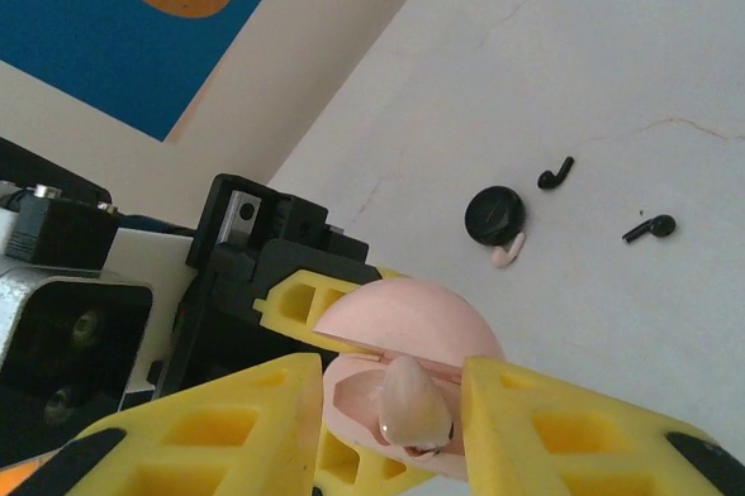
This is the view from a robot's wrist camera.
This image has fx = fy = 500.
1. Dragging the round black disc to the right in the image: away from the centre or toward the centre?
Away from the centre.
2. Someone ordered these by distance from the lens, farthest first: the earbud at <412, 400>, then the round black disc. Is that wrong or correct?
Wrong.
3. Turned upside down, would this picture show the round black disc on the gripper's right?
No.
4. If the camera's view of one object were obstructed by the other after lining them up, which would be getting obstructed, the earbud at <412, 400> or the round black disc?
The round black disc.
